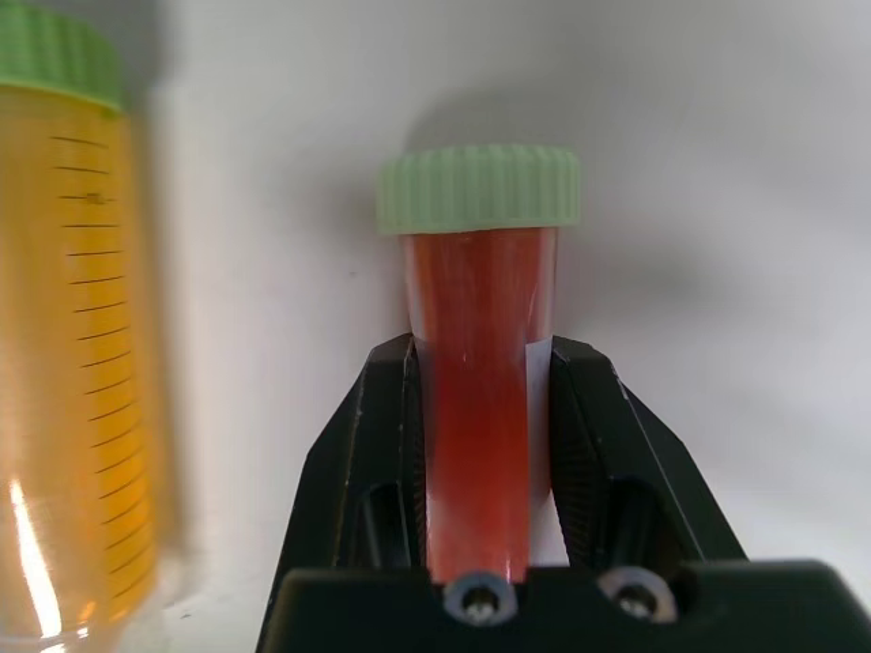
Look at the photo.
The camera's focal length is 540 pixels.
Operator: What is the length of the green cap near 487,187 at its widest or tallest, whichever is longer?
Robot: Approx. 0.031 meters
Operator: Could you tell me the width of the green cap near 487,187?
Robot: Approx. 0.011 meters
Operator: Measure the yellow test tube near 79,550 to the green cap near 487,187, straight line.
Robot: Approx. 0.093 meters
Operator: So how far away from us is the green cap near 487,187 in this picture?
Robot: Approx. 0.075 meters
